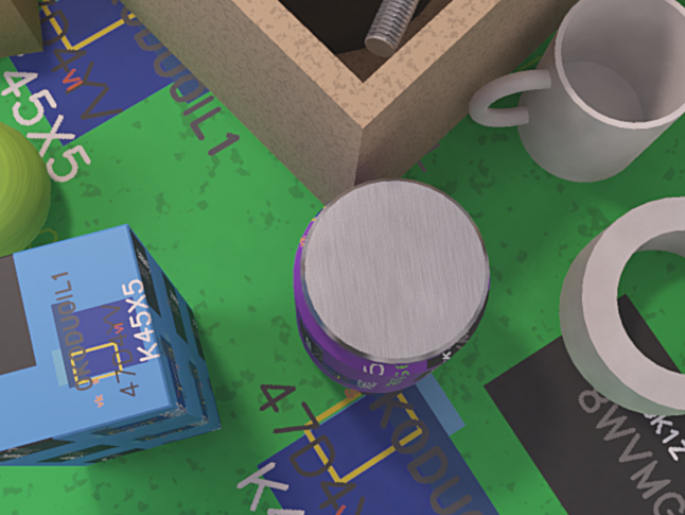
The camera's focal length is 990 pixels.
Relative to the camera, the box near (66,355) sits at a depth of 34 cm.
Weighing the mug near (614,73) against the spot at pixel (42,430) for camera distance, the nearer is the spot at pixel (42,430).
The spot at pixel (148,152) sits 57 cm from the camera.
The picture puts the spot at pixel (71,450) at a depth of 41 cm.
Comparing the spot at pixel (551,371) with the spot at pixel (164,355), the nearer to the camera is the spot at pixel (164,355).
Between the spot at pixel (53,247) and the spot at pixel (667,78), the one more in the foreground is the spot at pixel (53,247).
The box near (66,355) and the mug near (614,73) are 38 cm apart.
